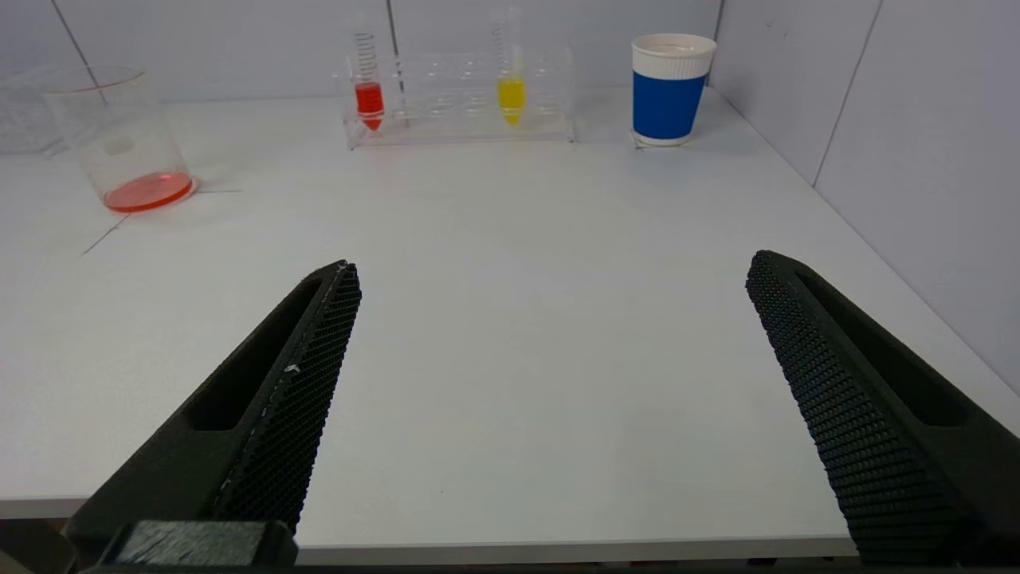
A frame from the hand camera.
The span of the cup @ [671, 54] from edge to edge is 63 mm.
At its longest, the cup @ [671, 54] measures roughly 110 mm.
